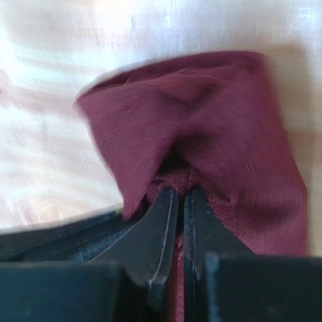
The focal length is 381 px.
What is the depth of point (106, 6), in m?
0.17
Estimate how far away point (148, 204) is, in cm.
15.5
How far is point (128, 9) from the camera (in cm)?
16.9
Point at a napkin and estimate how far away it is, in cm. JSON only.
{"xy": [211, 123], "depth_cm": 12.9}
